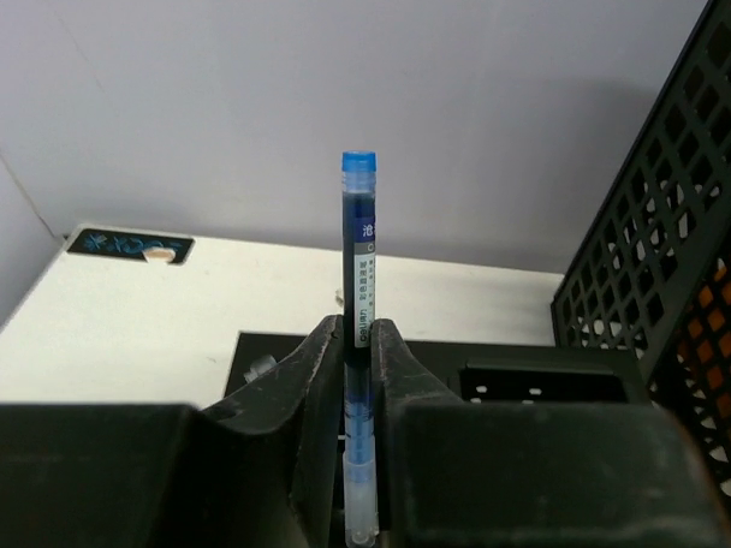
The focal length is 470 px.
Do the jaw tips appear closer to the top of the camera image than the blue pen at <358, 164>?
no

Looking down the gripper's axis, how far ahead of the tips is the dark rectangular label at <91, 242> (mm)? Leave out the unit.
217

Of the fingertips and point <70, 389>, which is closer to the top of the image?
the fingertips

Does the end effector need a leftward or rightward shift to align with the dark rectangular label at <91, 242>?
left

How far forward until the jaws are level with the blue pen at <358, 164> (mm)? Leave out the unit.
23

